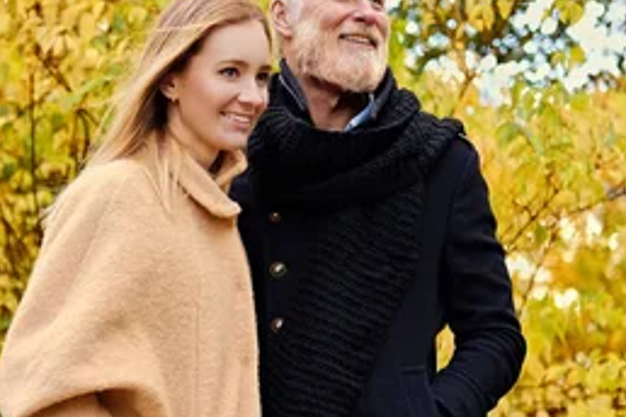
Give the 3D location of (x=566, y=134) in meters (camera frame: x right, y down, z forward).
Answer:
(0.64, -0.19, 4.72)

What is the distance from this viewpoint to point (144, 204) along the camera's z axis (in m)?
2.56

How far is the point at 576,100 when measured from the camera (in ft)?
15.5

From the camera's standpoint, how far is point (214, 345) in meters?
2.58

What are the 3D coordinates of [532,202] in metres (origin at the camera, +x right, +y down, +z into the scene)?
(0.57, -0.01, 4.82)

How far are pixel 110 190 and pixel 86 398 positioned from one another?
11.7 inches

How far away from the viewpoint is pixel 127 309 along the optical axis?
2497 millimetres

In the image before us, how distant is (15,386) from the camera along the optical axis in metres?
2.48

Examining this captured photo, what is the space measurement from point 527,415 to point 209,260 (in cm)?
253

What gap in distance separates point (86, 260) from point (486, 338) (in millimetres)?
661

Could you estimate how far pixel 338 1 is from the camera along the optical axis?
284 centimetres

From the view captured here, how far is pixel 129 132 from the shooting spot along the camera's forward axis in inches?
105

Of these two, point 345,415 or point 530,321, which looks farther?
point 530,321

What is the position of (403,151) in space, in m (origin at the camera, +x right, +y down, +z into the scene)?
(0.14, -0.08, 2.79)

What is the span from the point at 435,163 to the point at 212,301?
46cm

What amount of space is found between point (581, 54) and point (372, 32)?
8.20ft

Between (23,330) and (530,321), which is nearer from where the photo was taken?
(23,330)

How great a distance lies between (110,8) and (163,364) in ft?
8.45

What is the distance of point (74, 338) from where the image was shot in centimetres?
245

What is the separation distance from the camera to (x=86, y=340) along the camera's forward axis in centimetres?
245
